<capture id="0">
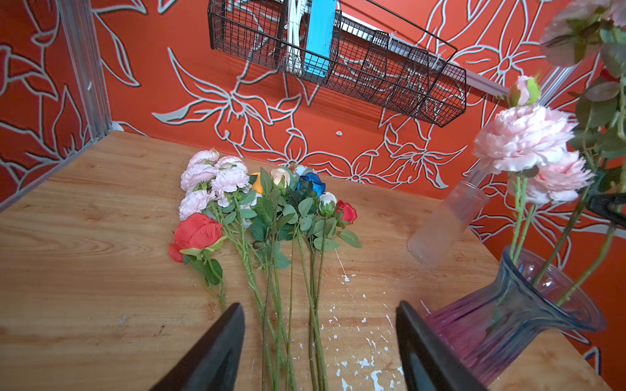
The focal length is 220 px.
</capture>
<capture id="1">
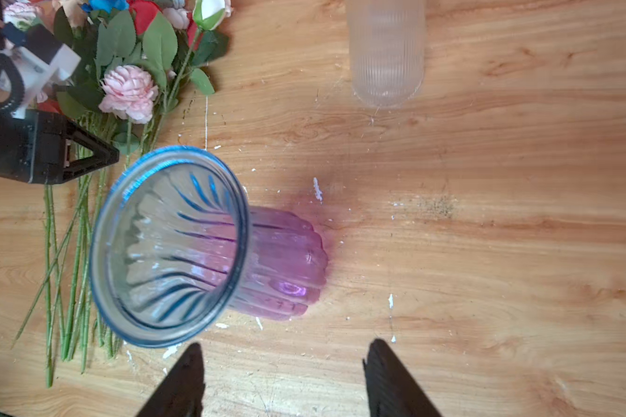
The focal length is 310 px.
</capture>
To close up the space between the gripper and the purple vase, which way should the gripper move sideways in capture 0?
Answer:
right
